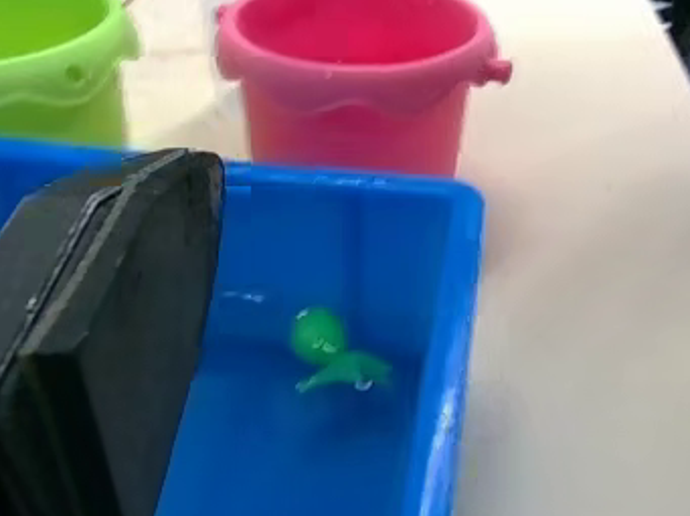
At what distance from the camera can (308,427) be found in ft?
0.841

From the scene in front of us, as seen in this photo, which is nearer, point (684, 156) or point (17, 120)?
point (17, 120)

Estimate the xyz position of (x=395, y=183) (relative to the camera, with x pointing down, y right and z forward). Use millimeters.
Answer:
(-24, 15, 245)

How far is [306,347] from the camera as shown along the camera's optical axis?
27.2 cm

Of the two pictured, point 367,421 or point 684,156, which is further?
point 684,156

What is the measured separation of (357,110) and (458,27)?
0.266 feet

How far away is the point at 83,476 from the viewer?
6.7cm

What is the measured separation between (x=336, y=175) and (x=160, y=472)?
17.6 cm

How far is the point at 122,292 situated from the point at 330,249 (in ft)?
0.624

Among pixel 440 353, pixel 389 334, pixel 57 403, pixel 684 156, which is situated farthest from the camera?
pixel 684 156

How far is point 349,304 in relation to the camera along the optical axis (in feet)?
0.875

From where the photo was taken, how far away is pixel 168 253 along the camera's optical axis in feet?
0.260

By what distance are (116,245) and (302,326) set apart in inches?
8.04

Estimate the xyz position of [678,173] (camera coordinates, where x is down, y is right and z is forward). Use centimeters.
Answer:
(-4.6, 17.8, 40.5)

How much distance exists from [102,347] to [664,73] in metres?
0.510

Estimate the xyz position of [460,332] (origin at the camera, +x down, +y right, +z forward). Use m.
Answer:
(0.019, 0.030, 0.206)

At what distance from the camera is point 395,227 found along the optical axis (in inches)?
9.76

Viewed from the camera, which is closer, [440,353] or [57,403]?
[57,403]

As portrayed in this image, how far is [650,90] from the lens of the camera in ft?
1.588

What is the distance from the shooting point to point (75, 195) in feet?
0.248

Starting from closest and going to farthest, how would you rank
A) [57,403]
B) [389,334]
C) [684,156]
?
1. [57,403]
2. [389,334]
3. [684,156]

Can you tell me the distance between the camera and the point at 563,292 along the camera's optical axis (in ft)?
1.086

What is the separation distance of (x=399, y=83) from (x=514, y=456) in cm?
13.7
